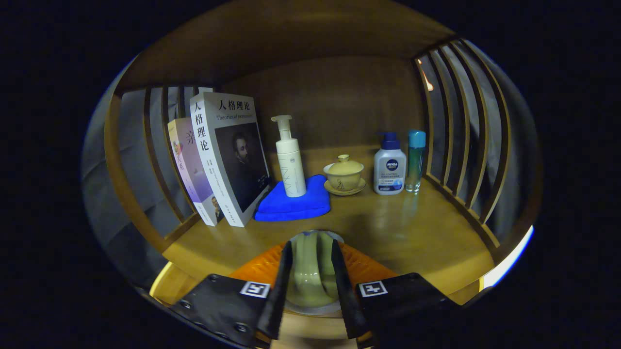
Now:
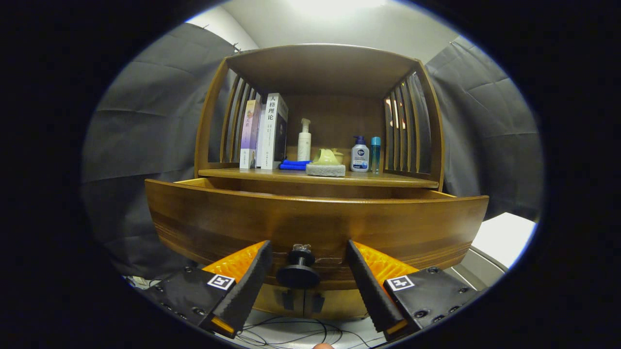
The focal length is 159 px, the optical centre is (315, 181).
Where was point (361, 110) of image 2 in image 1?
[380, 76]
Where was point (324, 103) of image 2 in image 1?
[313, 73]
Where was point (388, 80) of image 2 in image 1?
[420, 30]
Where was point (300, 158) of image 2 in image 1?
[287, 187]
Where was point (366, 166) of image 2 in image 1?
[400, 185]
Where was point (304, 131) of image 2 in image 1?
[284, 137]
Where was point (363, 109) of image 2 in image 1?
[383, 74]
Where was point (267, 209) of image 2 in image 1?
moved
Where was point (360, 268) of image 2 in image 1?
on the gripper
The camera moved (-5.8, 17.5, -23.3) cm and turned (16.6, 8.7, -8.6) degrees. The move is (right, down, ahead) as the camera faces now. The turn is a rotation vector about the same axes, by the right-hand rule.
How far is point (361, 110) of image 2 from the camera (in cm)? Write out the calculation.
Same point in image 1: (380, 76)
Lens distortion: too large to triangulate
Depth by eye ≈ 58.4 cm
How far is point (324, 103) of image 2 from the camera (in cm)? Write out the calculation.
Same point in image 1: (313, 73)
Lens distortion: too large to triangulate
Depth by eye ≈ 59.1 cm
